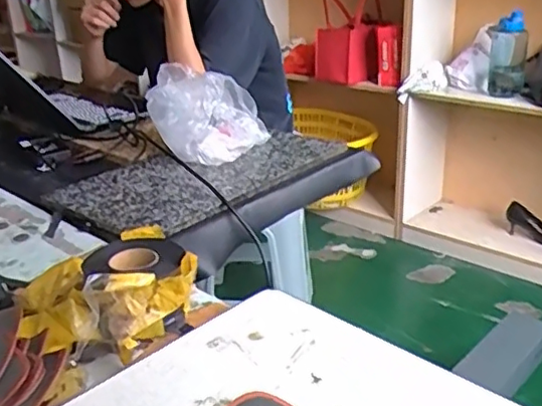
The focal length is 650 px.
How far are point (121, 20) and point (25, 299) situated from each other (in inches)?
39.00

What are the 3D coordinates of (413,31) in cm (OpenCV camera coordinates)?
(48.6, -58.4, 223.2)

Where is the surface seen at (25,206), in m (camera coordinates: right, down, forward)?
(-0.412, 0.006, 1.071)

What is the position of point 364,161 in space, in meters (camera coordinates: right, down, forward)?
(0.173, -0.078, 1.214)

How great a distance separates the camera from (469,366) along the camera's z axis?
1.472m

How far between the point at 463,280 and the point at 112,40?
1426 millimetres

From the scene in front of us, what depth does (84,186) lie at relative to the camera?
1.099 meters

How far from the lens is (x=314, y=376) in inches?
24.16

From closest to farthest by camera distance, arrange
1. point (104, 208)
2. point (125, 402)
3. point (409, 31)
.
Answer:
point (125, 402), point (104, 208), point (409, 31)

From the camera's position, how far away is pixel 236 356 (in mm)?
647

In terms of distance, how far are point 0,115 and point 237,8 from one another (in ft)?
2.071

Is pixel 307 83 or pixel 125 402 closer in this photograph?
pixel 125 402

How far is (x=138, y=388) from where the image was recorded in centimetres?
59.9

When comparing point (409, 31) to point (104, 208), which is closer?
point (104, 208)

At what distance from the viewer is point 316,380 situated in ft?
2.000

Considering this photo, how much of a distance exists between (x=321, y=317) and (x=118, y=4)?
1072 mm

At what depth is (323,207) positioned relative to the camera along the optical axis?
264.2 centimetres

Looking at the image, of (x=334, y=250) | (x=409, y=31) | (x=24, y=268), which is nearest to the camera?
(x=24, y=268)

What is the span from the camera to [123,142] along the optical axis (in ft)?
4.257

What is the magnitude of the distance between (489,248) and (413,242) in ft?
0.894

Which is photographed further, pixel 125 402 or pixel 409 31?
pixel 409 31

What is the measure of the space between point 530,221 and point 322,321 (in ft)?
5.962

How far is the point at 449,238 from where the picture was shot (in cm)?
250.9
